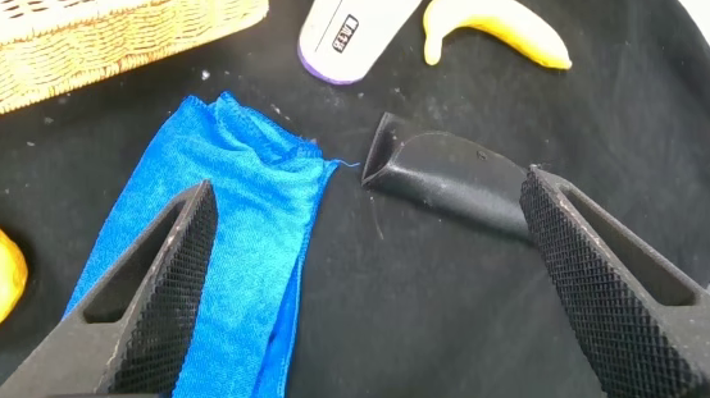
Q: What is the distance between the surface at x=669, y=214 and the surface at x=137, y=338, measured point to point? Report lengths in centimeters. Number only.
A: 56.9
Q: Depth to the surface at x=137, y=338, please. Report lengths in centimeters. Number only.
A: 7.3
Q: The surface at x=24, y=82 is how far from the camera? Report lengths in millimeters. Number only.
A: 223
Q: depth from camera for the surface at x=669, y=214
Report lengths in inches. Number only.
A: 19.0
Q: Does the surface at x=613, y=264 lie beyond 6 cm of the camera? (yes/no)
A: yes
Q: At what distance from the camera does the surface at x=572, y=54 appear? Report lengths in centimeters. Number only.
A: 49.8
